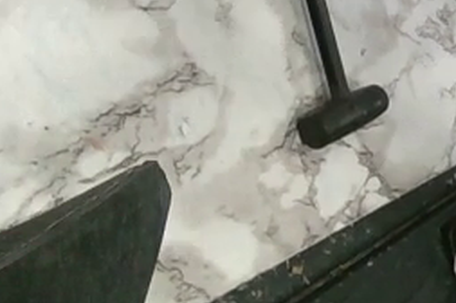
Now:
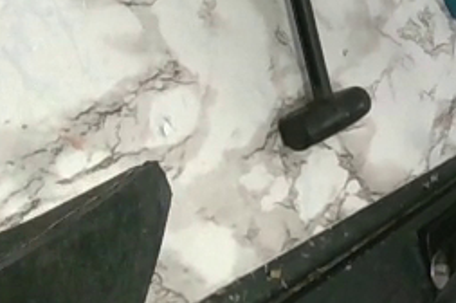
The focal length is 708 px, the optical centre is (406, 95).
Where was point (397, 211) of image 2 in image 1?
[420, 208]
